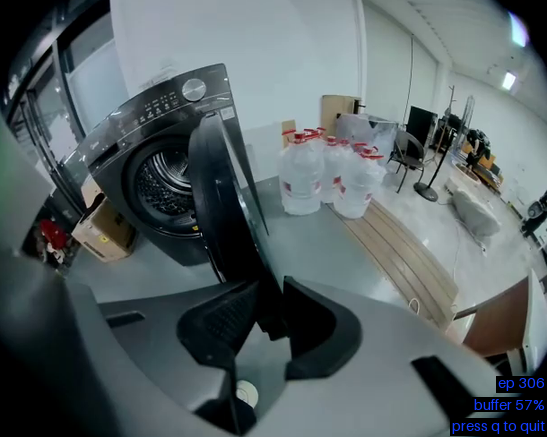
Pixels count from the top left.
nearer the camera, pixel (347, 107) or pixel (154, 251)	Pixel (154, 251).
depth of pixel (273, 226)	0.92 m.
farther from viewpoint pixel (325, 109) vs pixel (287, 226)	Pixel (325, 109).
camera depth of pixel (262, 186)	1.25 m.
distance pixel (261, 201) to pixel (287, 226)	0.34 m.
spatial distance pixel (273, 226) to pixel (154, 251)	0.99 m.
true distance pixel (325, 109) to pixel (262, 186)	1.08 m.
